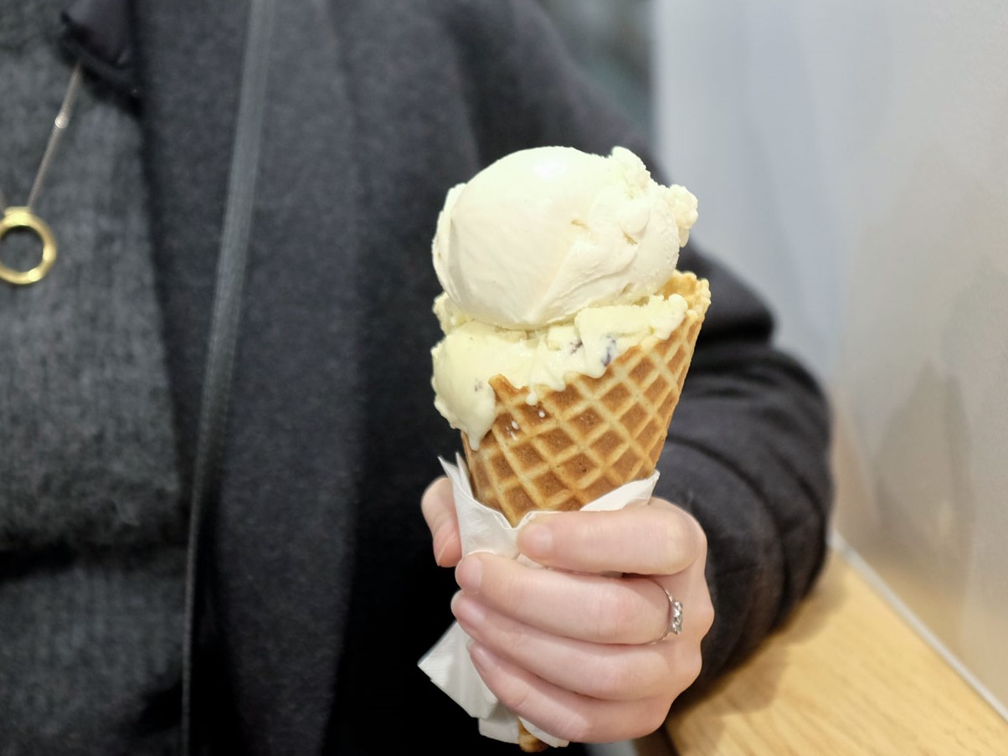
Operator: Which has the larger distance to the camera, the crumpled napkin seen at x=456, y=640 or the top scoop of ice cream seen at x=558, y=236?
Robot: The crumpled napkin.
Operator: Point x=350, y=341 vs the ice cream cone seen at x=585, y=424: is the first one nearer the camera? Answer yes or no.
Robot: No.
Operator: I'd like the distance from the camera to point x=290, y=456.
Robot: ~39.5 centimeters.
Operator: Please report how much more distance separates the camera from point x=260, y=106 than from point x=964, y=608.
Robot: ~7.4 centimeters.
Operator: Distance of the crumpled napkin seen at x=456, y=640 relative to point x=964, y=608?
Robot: ~16.1 centimeters.
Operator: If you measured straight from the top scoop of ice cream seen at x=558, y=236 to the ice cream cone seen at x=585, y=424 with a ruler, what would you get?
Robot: ~5.1 centimeters.
